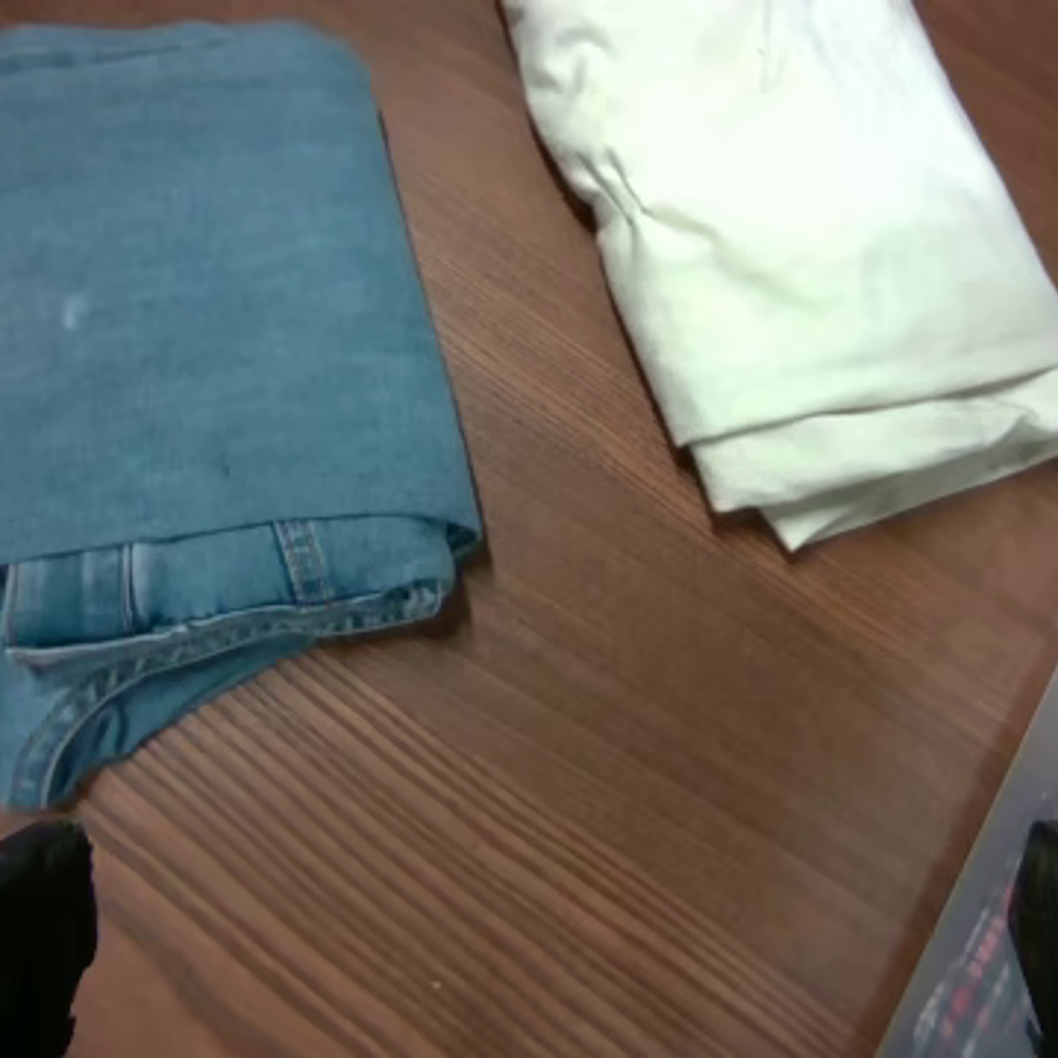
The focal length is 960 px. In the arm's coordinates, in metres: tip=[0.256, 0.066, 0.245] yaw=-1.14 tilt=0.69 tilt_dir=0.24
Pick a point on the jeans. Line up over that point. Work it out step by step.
Jeans: at (195, 486)
Where the gripper would land: (444, 777)
Error right in the picture ≈ -0.085 m
Error up in the picture ≈ 0.092 m
Picture right, in the arm's axes = (cos(yaw), sin(yaw)) = (cos(-1.14), sin(-1.14)) = (0.418, -0.909)
Picture up, in the arm's axes = (-sin(yaw), cos(yaw)) = (0.909, 0.418)
Move = error right * picture right + error up * picture up = -0.085 * (0.418, -0.909) + 0.092 * (0.909, 0.418) = (0.048, 0.116) m
Target = tip + move = (0.256, 0.066) + (0.048, 0.116) = (0.304, 0.182) m
Distance to move = sqrt(0.048^2 + 0.116^2) = 0.126 m
Lined up before moving (within 0.02 m)? 0.126 >= 0.02, so no
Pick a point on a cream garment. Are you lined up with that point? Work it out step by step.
Cream garment: at (841, 310)
Where the gripper would land: (444, 777)
Error right in the picture ≈ 0.142 m
Error up in the picture ≈ 0.174 m
Picture right, in the arm's axes = (cos(yaw), sin(yaw)) = (cos(-1.14), sin(-1.14)) = (0.418, -0.909)
Picture up, in the arm's axes = (-sin(yaw), cos(yaw)) = (0.909, 0.418)
Move = error right * picture right + error up * picture up = 0.142 * (0.418, -0.909) + 0.174 * (0.909, 0.418) = (0.218, -0.056) m
Target = tip + move = (0.256, 0.066) + (0.218, -0.056) = (0.474, 0.010) m
Distance to move = sqrt(0.218^2 + (-0.056)^2) = 0.225 m
Lined up (within 0.02 m)? 0.225 >= 0.02, so no
